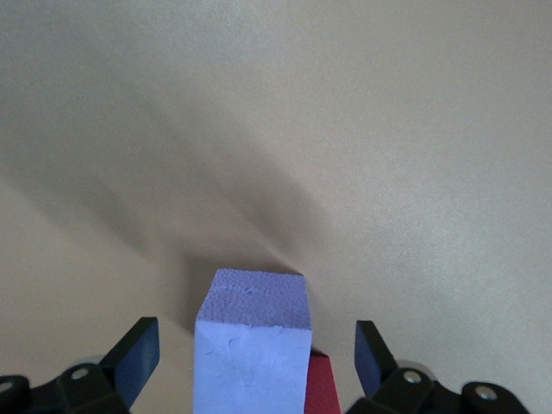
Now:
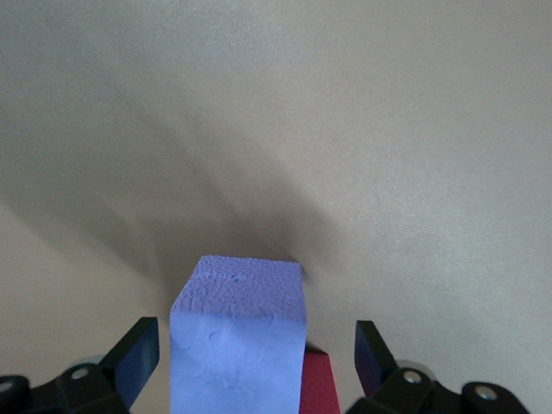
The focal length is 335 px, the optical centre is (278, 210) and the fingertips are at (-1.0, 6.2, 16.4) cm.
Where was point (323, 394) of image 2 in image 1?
[324, 393]
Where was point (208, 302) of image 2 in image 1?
[227, 313]
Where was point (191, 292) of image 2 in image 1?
[211, 304]
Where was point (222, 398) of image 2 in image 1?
[239, 394]
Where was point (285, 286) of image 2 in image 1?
[293, 298]
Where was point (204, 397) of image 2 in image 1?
[223, 394]
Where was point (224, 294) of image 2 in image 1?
[240, 305]
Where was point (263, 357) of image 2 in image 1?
[274, 360]
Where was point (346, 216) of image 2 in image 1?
[341, 216]
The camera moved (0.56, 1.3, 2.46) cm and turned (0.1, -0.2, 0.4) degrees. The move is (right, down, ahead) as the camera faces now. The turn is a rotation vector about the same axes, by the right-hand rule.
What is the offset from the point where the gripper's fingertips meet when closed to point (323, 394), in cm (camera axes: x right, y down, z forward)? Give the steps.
Same point in image 1: (324, 393)
Lens distortion: small
With the camera's turn undone = (324, 393) rotated by (-0.1, 0.2, -0.4) degrees = (327, 394)
Parallax in x = 327 - 323 = 4 px, too small to triangulate
Depth ~ 17.4 cm
Right of the camera = (x - centre x) * depth / focal length = (323 - 278) * 17.4 / 335 = 2.3 cm
Down from the camera = (y - centre y) * depth / focal length = (394 - 210) * 17.4 / 335 = 9.6 cm
From the fingertips = (right, down, depth) - fingertips = (2.3, 9.6, 17.4) - (-1.0, 6.2, 16.4) = (3.3, 3.4, 1.0) cm
Would the fingertips close on that exact spot? no
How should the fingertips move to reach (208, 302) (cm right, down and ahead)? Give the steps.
Same point in image 1: (227, 313)
Lens distortion: small
With the camera's turn undone = (227, 313) rotated by (-0.1, 0.2, -0.4) degrees = (229, 314)
Parallax in x = 229 - 208 = 21 px
Pixels from centre = 229 - 278 = -49 px
Depth = (focal length * move right - pixels from centre * move ahead) / parallax = (335 * 0.56 - (-49) * 2.46) / 21 = (187.6 - (-120.54)) / 21 = 308.14 / 21 = 14.7 cm
Right of the camera = (x - centre x) * depth / focal length = (208 - 278) * 14.7 / 335 = -3.1 cm
Down from the camera = (y - centre y) * depth / focal length = (302 - 210) * 14.7 / 335 = 4.0 cm
From the fingertips = (right, down, depth) - fingertips = (-3.1, 4.0, 14.7) - (-1.0, 6.2, 16.4) = (-2.1, -2.2, -1.7) cm
Would the fingertips close on that exact spot? no
